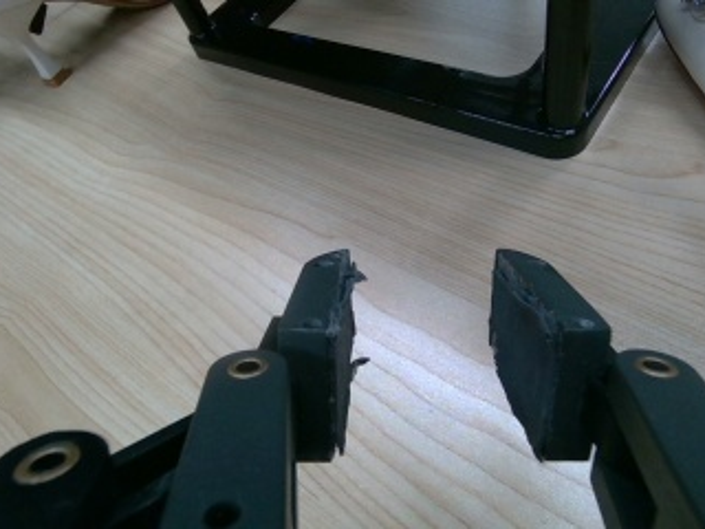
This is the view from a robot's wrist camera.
Range to the point at column 595, row 56 in centimeters?

It's roughly 21.0 centimetres from the lens.

What's the z-distance of the point at column 399, row 241 from the camera in centimeters?

About 20.3 centimetres.

From this vantage point, how far off is the point at column 582, row 437 in centimeters?

It's roughly 7.4 centimetres from the lens.

Estimate how far from the lens the point at column 338, row 508 is. Answer in centimeters.

The camera is 15.4 centimetres from the point at column 338, row 508.

